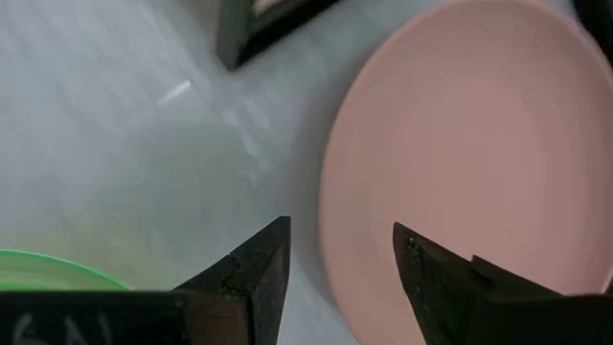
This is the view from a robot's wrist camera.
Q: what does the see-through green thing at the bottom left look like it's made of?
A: it looks like it's made of clear green plastic, though it could be glass.
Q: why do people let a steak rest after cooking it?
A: resting helps the meat hold on to its juices when you cut it.
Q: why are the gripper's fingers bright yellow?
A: they aren't yellow, the gripper's fingers are black.
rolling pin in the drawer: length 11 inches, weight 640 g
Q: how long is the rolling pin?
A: 11 inches
Q: Tell me how far into the scene the spot at (48,273) sits, measured from the camera. Give it in centimeters. Answer in a sentence.
A: The range from the camera to the spot at (48,273) is 12.1 cm.
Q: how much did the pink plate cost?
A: i can't tell its price from a photo.
